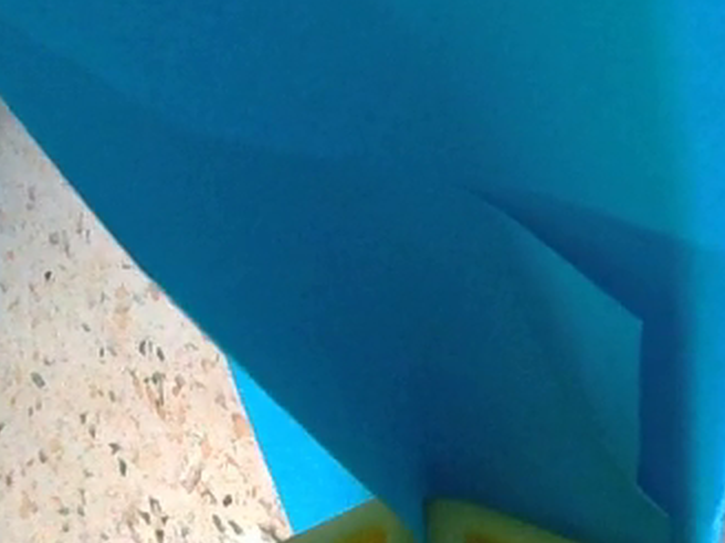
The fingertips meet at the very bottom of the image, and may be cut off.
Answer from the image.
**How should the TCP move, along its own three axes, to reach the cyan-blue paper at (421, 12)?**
left: 0.1cm, then up: 5.2cm, then forward: 2.2cm

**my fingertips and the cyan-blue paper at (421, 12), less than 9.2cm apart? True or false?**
true

